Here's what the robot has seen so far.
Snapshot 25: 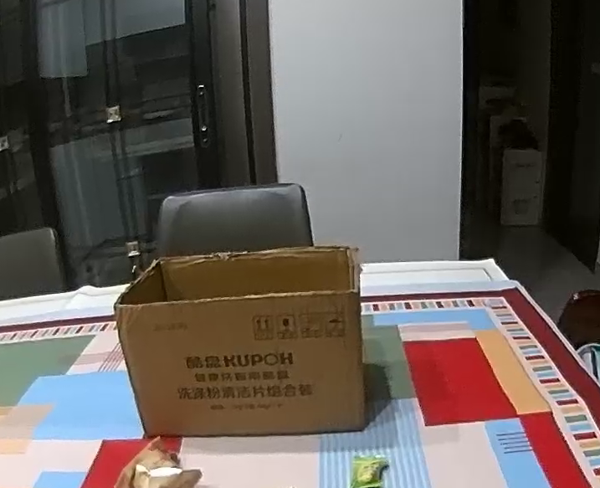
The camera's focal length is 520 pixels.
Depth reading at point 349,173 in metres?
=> about 1.66 m
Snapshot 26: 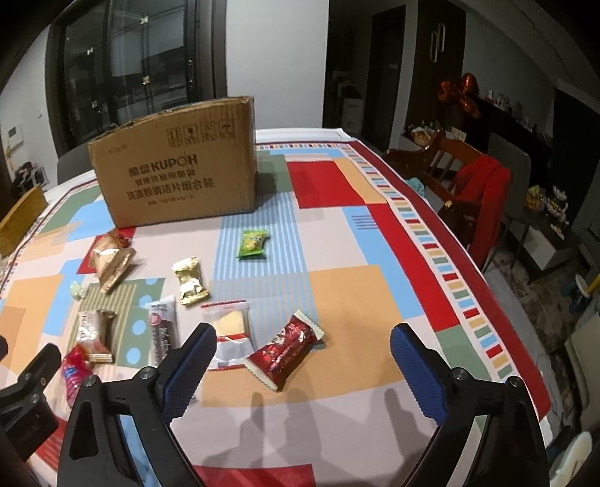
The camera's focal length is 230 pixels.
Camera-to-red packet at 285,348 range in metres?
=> about 0.16 m
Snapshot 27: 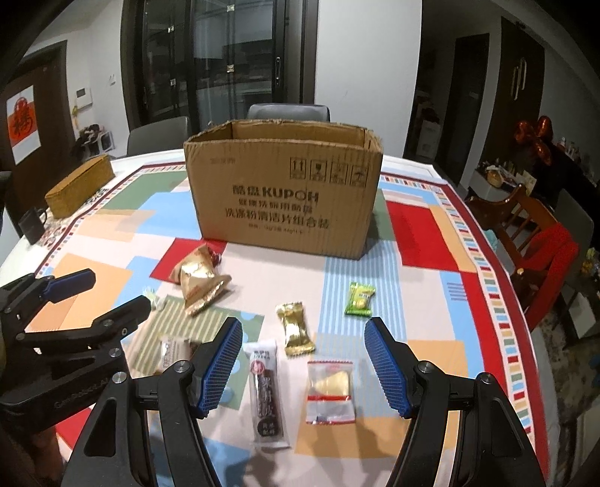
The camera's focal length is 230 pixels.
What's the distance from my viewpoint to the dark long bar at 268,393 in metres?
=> about 0.17 m
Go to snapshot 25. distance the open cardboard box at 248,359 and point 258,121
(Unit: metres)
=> about 1.28 m
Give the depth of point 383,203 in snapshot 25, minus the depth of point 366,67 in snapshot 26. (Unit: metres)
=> -0.74 m
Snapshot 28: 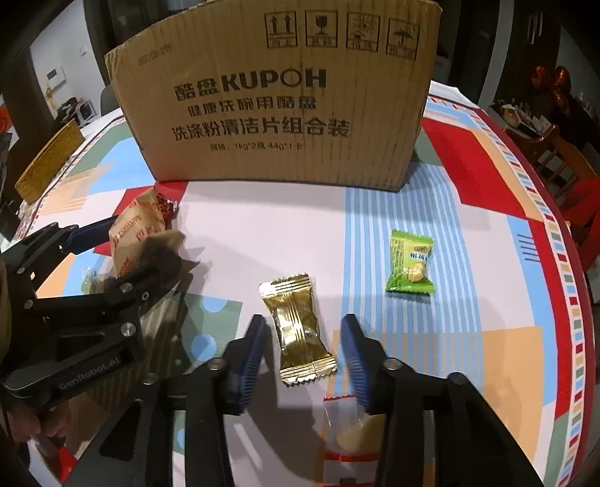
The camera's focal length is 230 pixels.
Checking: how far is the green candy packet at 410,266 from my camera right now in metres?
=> about 0.13 m
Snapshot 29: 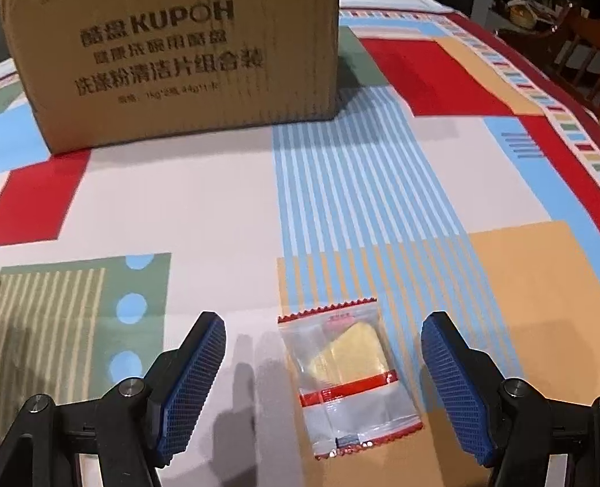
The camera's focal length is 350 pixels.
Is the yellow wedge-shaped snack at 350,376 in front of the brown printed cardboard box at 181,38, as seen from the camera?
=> yes
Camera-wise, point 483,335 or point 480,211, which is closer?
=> point 483,335
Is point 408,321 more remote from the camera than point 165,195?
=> no
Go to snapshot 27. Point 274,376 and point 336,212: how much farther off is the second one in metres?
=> about 0.07 m
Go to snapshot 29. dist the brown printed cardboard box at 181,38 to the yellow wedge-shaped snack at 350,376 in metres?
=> about 0.20 m
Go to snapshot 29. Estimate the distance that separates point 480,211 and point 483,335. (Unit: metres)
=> about 0.08 m
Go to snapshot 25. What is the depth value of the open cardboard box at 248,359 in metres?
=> about 0.47 m
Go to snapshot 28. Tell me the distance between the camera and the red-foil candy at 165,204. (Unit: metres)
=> about 0.17 m
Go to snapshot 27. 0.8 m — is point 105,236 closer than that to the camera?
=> yes
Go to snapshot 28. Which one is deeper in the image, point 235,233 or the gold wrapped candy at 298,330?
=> point 235,233
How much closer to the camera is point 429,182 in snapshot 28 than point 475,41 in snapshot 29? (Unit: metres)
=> 0.19 m
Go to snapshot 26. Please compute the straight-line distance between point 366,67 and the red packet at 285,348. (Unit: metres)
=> about 3.74 m
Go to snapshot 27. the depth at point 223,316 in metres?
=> about 0.24 m
